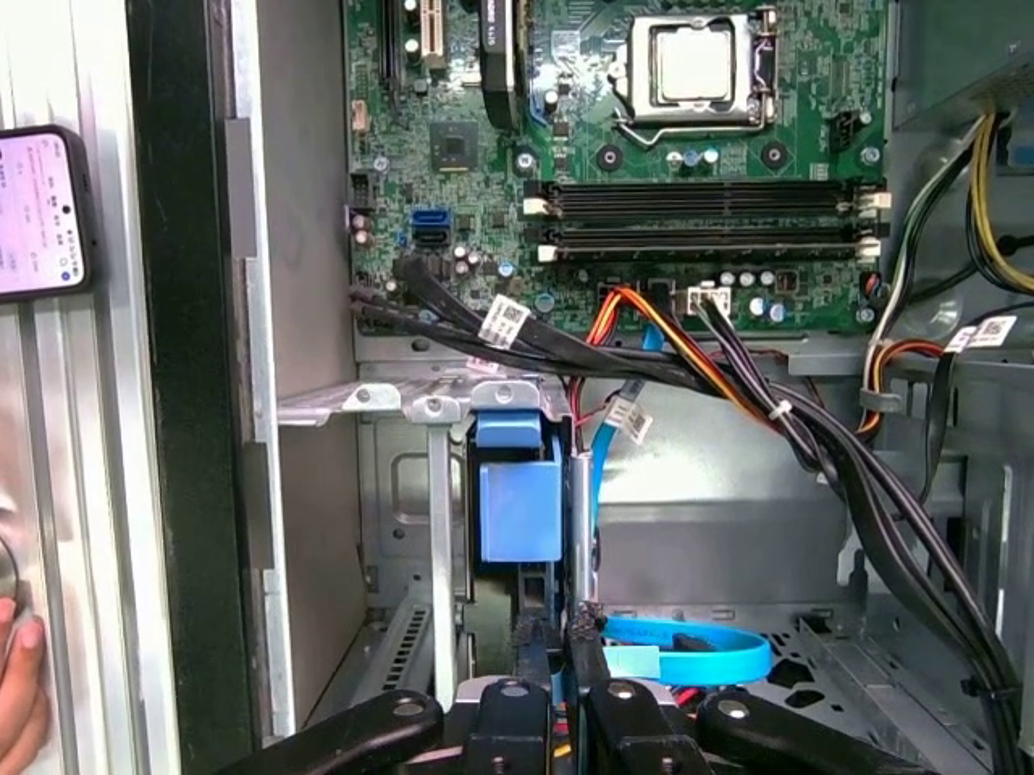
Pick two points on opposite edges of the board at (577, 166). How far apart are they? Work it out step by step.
Physical span ≈ 24.2 cm
Edge pixels: (351, 166), (881, 166)
Span in the image = 881 - 351 = 530 px
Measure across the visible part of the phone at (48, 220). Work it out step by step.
Physical span ≈ 8.0 cm
Edge pixels: (48, 126), (48, 296)
Span in the image = 296 - 126 = 170 px
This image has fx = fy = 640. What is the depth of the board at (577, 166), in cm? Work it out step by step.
Distance = focal length * physical span / span in the image = 640 * 24.2 / 530 = 29.2 cm
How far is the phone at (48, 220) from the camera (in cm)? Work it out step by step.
Distance = focal length * physical span / span in the image = 640 * 8.0 / 170 = 30.1 cm
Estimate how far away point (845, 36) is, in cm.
28.5
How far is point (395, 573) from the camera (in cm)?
32.8
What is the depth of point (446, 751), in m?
0.100
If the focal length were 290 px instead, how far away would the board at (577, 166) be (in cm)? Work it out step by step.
Distance = focal length * physical span / span in the image = 290 * 24.2 / 530 = 13.2 cm
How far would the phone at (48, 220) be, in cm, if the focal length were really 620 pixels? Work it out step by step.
Distance = focal length * physical span / span in the image = 620 * 8.0 / 170 = 29.2 cm
